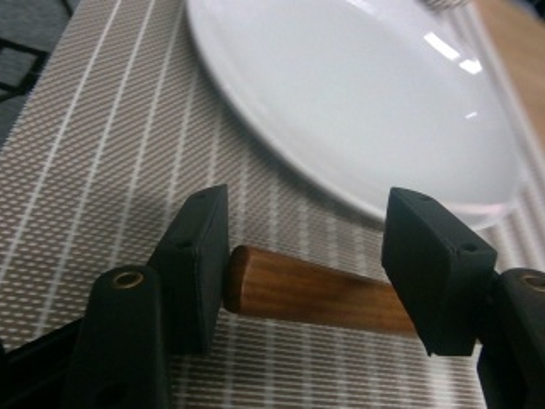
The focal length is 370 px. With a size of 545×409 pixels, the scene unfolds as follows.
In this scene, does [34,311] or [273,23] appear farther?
[273,23]

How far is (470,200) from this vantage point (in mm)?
178

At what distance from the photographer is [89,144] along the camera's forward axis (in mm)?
125

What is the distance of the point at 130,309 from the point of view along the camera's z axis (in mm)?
61

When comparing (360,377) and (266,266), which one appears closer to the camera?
(266,266)

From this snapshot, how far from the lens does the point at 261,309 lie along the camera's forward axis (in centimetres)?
9.1

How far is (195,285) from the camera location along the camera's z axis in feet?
0.23

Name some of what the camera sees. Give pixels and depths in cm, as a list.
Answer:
- wooden handle (314, 288): 9.6 cm

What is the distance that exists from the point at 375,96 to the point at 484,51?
0.19 m

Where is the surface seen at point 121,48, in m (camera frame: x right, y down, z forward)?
(-0.062, -0.064, 0.151)

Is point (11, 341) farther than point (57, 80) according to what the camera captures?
No

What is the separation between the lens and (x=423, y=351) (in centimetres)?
13.9

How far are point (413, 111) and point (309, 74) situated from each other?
0.07 m

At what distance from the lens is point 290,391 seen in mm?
112

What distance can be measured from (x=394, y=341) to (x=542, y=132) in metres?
0.25

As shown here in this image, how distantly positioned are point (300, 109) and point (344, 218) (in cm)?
5.6

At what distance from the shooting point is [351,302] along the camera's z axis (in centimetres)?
10.1

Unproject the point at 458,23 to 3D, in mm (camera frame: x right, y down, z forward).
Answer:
(168, -163, 329)
